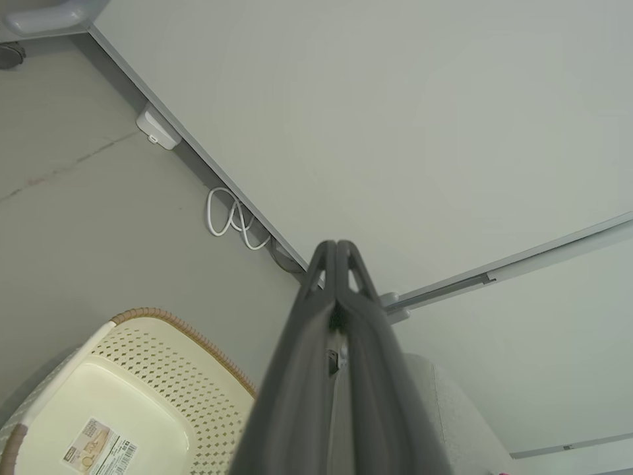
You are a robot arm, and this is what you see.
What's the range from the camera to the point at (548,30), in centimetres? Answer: The depth is 50.0 centimetres.
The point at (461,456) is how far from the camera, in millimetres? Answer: Somewhere near 531 millimetres.
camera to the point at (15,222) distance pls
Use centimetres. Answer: 47.1 centimetres from the camera.
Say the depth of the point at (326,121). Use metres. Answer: 0.664 metres from the camera.
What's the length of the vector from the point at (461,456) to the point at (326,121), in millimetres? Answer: Around 673 millimetres.
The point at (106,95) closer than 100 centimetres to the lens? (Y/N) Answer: Y
